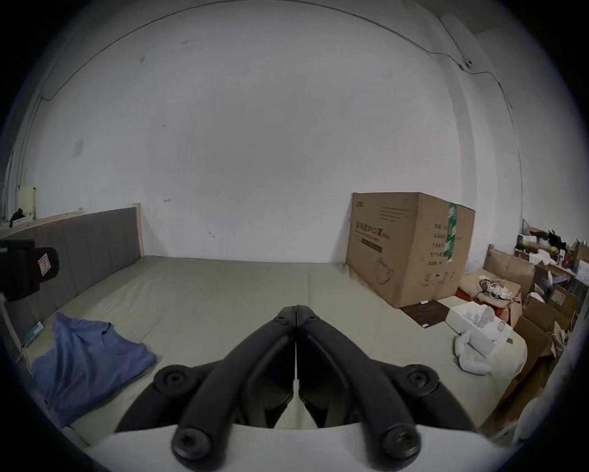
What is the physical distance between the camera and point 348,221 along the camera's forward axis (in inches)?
45.54

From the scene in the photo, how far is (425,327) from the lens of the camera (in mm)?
482

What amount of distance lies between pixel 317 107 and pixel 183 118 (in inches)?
35.97

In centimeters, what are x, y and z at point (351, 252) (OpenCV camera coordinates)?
(38.0, 10.8, 112.8)

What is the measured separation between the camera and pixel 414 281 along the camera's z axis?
0.617m

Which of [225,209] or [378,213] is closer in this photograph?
[378,213]

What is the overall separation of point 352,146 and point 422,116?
0.846 metres

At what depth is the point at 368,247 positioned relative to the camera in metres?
0.912

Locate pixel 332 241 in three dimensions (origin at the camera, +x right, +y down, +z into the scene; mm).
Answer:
(259, 38, 1171)

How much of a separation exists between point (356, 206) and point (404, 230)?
487 mm

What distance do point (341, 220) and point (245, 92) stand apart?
110.7cm

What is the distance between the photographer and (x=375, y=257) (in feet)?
2.742

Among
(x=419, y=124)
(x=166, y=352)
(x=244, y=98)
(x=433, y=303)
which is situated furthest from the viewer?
(x=419, y=124)

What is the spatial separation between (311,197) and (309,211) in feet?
0.300

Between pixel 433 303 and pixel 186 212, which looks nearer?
pixel 433 303

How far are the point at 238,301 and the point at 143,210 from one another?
101.3 centimetres

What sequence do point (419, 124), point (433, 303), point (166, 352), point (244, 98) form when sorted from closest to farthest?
point (166, 352) → point (433, 303) → point (244, 98) → point (419, 124)

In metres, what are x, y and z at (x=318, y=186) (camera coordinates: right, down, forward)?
(0.157, -0.321, 1.080)

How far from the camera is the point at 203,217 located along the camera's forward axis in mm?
1019

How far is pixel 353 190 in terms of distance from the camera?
1103mm

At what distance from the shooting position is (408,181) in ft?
3.628

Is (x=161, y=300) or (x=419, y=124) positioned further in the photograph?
(x=419, y=124)

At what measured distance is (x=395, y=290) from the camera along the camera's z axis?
65.7cm
